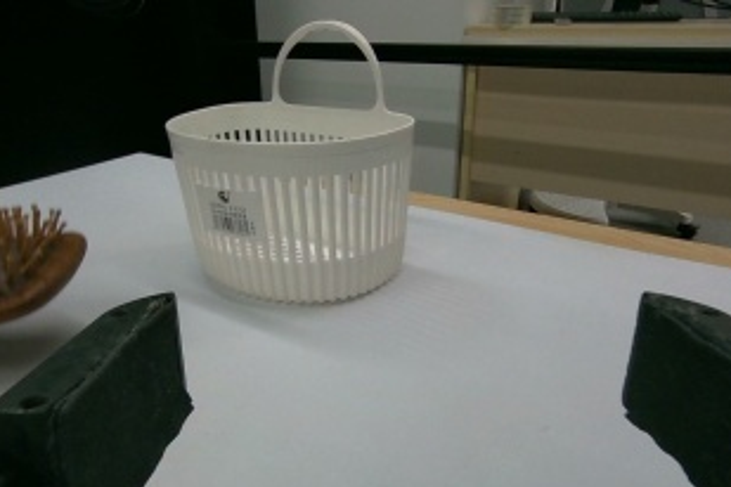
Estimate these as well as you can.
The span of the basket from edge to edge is 15.8 cm.
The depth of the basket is 28.6 cm.
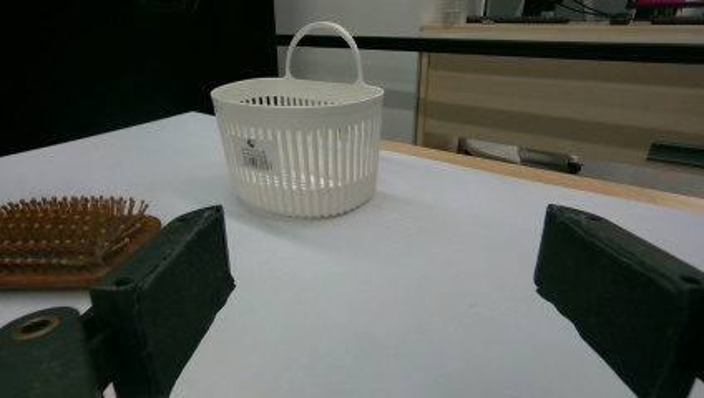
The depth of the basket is 28.5 cm.
